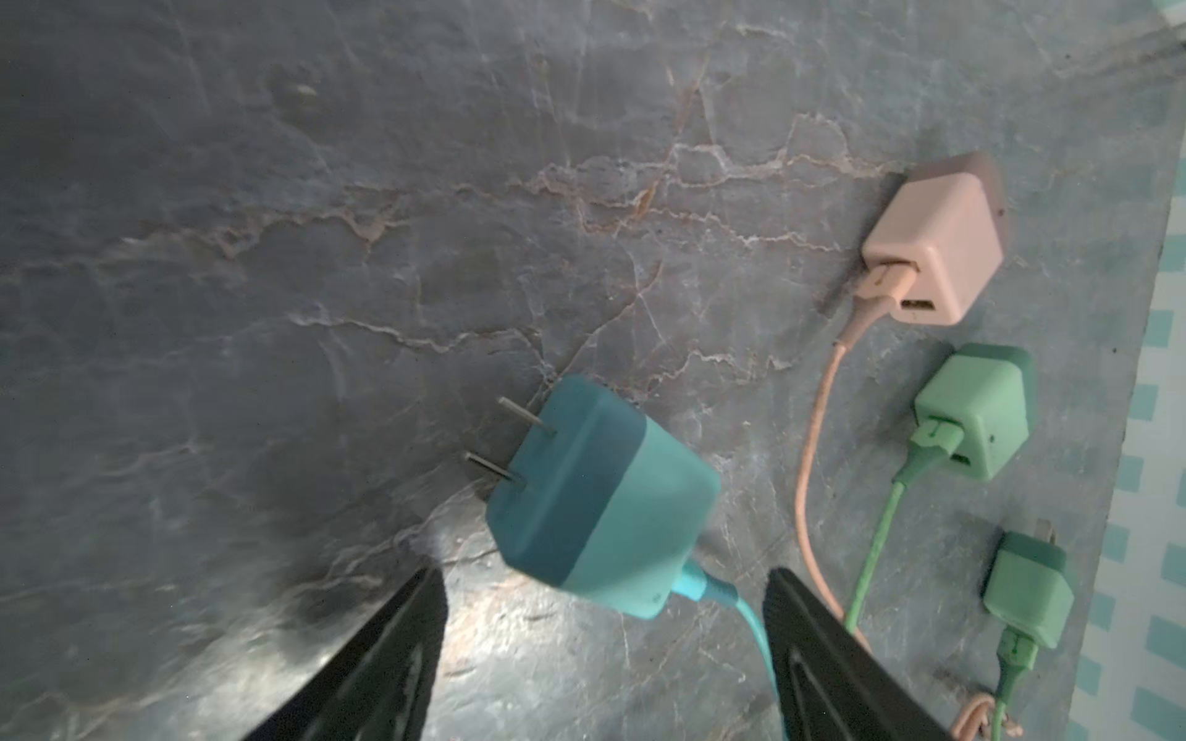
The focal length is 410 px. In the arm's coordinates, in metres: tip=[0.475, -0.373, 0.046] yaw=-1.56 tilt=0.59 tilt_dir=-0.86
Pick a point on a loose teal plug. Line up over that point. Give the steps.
Loose teal plug: pixel (597, 501)
Going straight down, the gripper lands at: (597, 596)
Gap right in the picture ≈ 0.000 m
Gap up in the picture ≈ 0.021 m
Picture right, in the arm's axes = (cos(yaw), sin(yaw)) = (cos(-1.56), sin(-1.56)) = (0.011, -1.000)
Picture up, in the arm's axes = (-sin(yaw), cos(yaw)) = (1.000, 0.011)
Move = gap right × picture right + gap up × picture up = 0.000 × (0.011, -1.000) + 0.021 × (1.000, 0.011) = (0.021, 0.000) m
New position = tip + move = (0.475, -0.373) + (0.021, 0.000) = (0.496, -0.373) m
Length of the move = √(0.021² + 0.000²) = 0.021 m
Already lined up (within 0.02 m)? 0.021 ≥ 0.02, so no
